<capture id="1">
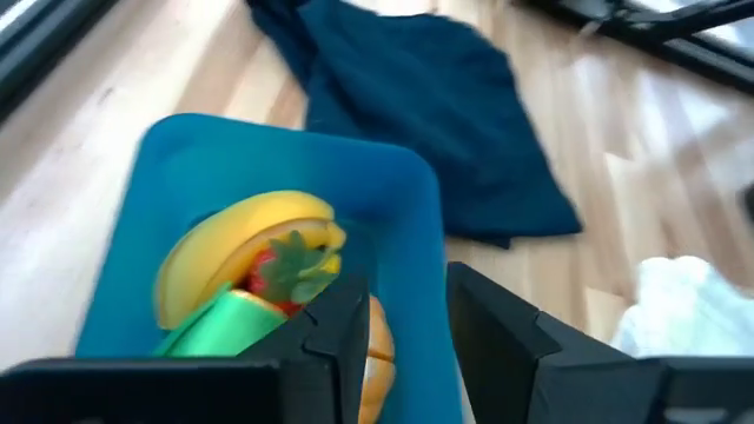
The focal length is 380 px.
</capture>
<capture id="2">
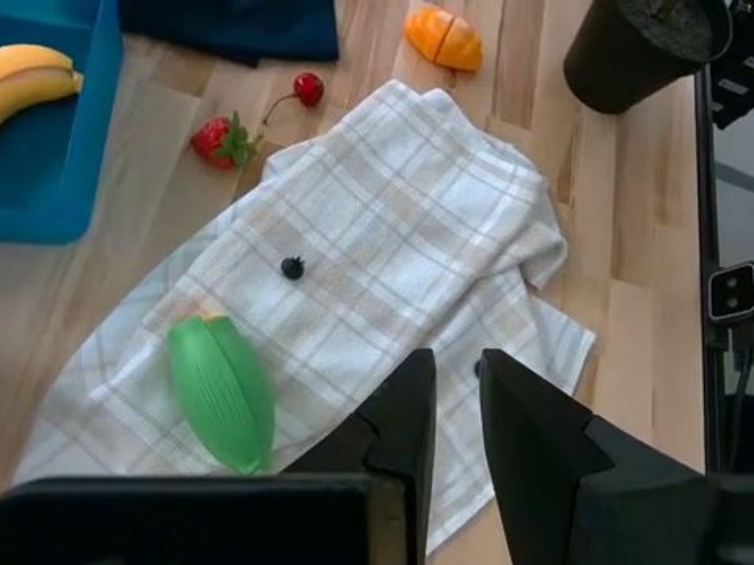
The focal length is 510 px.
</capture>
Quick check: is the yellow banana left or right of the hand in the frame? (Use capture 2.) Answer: Left
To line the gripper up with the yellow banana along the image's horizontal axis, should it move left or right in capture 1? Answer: Left
